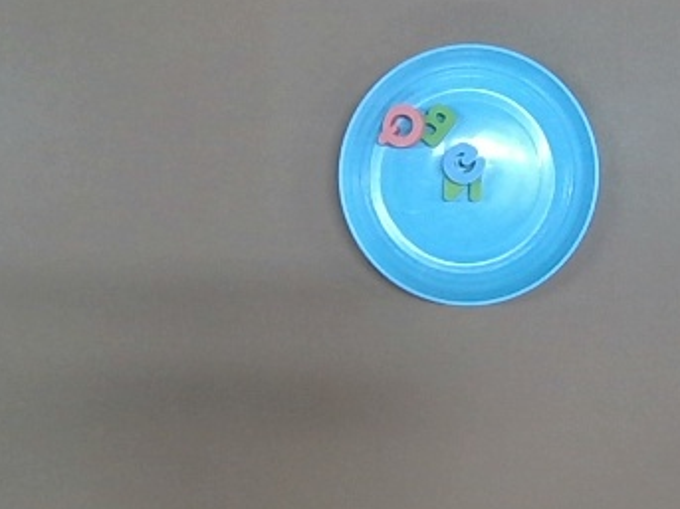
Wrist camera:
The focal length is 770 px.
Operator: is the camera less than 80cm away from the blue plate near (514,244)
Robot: yes
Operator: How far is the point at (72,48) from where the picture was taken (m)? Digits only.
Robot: 0.633
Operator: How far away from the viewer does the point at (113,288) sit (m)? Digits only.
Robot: 0.644
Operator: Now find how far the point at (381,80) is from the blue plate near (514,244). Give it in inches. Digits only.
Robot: 6.4
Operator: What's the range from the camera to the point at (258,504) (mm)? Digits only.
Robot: 641
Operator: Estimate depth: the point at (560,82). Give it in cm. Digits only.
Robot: 56.5
